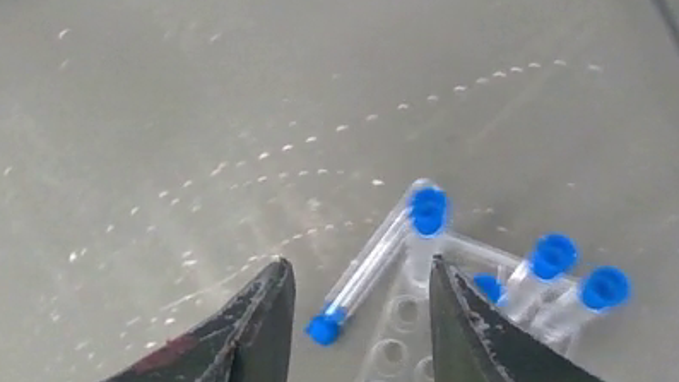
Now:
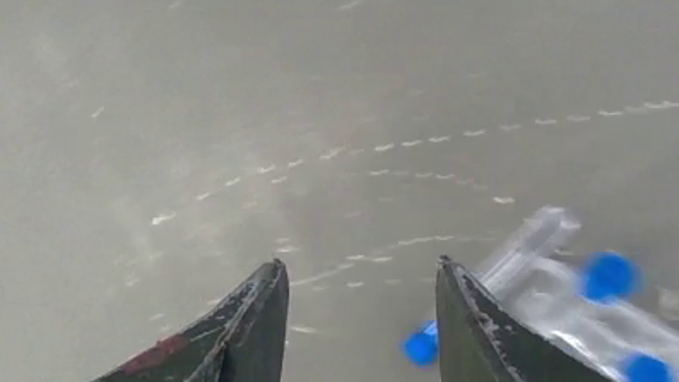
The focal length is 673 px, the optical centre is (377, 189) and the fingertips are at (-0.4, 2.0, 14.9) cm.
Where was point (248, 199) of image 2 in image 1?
[151, 223]
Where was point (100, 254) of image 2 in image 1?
[23, 297]
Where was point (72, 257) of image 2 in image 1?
out of view
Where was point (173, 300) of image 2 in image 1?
[95, 327]
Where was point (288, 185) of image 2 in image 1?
[184, 204]
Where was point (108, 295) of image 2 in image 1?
[34, 333]
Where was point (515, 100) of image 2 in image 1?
[375, 91]
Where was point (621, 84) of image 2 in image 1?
[467, 61]
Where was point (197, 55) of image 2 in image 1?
[90, 103]
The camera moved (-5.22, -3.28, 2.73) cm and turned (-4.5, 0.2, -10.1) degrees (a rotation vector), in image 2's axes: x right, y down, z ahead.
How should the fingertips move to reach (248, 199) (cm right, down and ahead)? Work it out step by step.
Match in image 1: (151, 223)
Lens distortion: small
Corrected for the turn = (151, 223) rotated by (4.5, -0.2, 10.1) degrees = (150, 130)
Parallax in x = 150 - 248 = -98 px
Pixels from centre = 150 - 377 = -227 px
Depth = (focal length * move right - pixels from centre * move ahead) / parallax = (673 * (-5.22) - (-227) * 2.73) / (-98) = (-3513.06 - (-619.71)) / (-98) = -2893.35 / (-98) = 29.5 cm
Right of the camera = (x - centre x) * depth / focal length = (248 - 377) * 29.5 / 673 = -5.7 cm
Down from the camera = (y - centre y) * depth / focal length = (199 - 189) * 29.5 / 673 = 0.4 cm
Offset = (right, down, depth) - fingertips = (-5.7, 0.4, 29.5) - (-0.4, 2.0, 14.9) = (-5.3, -1.6, 14.6) cm
If I closed now, would that point be between the fingertips? no
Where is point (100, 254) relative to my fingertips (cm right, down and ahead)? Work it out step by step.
Match in image 1: (23, 297)
Lens distortion: small
Corrected for the turn = (23, 297) rotated by (4.5, -0.2, 10.1) degrees = (13, 180)
Parallax in x = 13 - 100 = -87 px
Pixels from centre = 13 - 377 = -364 px
Depth = (focal length * move right - pixels from centre * move ahead) / parallax = (673 * (-5.22) - (-364) * 2.73) / (-87) = (-3513.06 - (-993.72)) / (-87) = -2519.34 / (-87) = 29.0 cm
Right of the camera ≈ -12.1 cm
Down from the camera ≈ 2.8 cm
Offset = (right, down, depth) - fingertips = (-12.1, 2.8, 29.0) - (-0.4, 2.0, 14.9) = (-11.7, 0.8, 14.1) cm
If I closed now, would that point be between the fingertips? no
